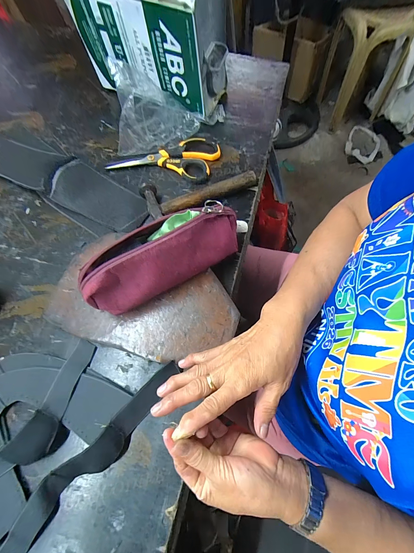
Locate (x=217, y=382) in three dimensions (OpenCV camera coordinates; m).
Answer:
(0.013, 0.114, 0.236)

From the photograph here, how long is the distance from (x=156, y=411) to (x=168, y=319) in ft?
0.440

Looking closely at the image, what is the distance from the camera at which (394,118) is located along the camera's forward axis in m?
1.307

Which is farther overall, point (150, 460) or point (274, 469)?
point (150, 460)

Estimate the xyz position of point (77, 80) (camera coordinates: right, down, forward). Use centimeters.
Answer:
(-25.8, -38.9, 62.5)

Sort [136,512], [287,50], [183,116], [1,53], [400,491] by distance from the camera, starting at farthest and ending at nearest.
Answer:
1. [287,50]
2. [1,53]
3. [183,116]
4. [136,512]
5. [400,491]

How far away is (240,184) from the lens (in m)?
0.436

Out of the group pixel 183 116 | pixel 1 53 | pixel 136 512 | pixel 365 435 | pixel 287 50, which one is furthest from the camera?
pixel 287 50

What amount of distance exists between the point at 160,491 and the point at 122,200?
1.449 feet

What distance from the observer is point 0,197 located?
508 mm

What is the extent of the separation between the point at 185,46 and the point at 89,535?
0.685 m

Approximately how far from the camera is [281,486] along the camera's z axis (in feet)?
0.617

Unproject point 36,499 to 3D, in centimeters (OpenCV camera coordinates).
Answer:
(-19.5, 26.1, 26.3)

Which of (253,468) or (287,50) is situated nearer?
(253,468)

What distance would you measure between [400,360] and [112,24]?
0.624m

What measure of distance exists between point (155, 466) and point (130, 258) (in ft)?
0.855

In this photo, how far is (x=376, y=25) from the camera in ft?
3.349

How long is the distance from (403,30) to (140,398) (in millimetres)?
1631

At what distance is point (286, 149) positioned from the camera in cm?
141.9

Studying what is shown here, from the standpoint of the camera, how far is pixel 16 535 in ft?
0.848

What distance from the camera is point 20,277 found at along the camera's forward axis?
1.403 ft

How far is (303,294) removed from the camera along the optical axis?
261 millimetres

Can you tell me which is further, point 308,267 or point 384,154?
point 384,154
